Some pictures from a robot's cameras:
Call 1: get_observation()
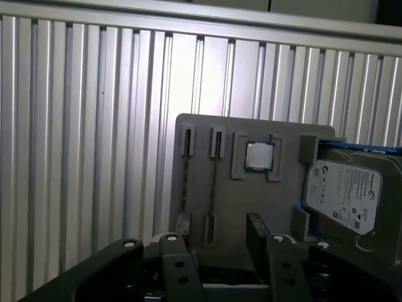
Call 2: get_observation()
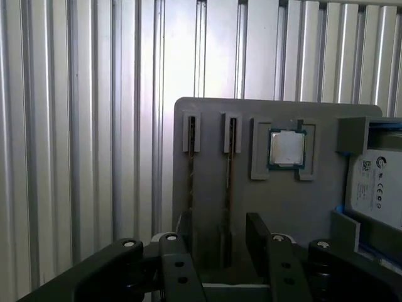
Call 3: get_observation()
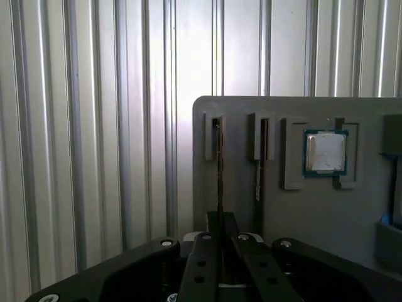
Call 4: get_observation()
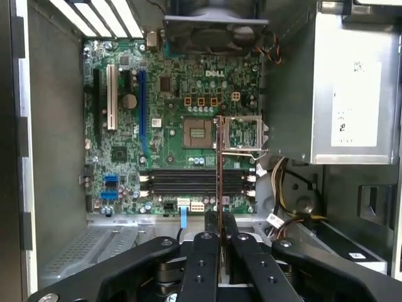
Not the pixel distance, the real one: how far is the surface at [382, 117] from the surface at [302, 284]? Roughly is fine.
19 centimetres
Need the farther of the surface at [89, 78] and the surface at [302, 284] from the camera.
the surface at [89, 78]
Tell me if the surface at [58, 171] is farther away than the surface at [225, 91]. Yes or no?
no
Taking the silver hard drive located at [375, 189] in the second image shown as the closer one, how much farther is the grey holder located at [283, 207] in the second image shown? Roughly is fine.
4 centimetres
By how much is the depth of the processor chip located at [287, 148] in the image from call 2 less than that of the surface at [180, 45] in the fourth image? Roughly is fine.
4 centimetres
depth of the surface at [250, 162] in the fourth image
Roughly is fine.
36 centimetres
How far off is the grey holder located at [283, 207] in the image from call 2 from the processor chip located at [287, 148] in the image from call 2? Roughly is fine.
6 centimetres
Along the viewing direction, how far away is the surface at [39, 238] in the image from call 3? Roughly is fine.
21 centimetres
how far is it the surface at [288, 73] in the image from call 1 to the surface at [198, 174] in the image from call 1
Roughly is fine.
17 centimetres
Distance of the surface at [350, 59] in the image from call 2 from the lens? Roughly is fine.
24 centimetres
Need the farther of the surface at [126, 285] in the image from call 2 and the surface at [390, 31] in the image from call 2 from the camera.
the surface at [390, 31] in the image from call 2
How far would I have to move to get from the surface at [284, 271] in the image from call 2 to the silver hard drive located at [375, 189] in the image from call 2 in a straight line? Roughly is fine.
17 centimetres
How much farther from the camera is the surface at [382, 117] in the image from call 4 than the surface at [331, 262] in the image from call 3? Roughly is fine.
13 centimetres
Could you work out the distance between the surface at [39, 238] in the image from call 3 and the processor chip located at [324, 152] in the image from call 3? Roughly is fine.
25 centimetres
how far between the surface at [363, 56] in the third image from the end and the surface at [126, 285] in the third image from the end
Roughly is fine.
28 centimetres
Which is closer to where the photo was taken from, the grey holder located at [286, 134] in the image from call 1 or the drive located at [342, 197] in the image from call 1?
the drive
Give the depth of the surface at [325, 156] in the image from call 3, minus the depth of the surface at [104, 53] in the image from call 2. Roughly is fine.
-4 centimetres
